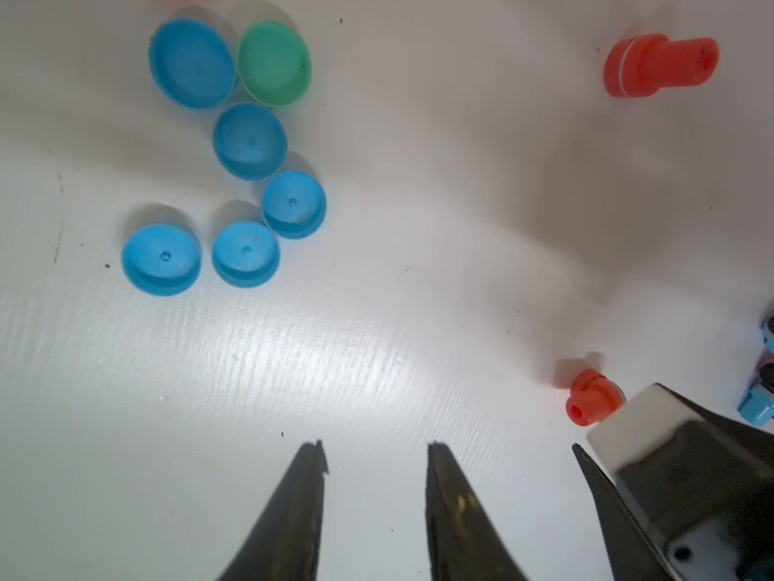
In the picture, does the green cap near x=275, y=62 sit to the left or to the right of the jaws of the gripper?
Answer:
left
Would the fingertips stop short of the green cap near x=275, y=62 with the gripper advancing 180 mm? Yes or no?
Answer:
no
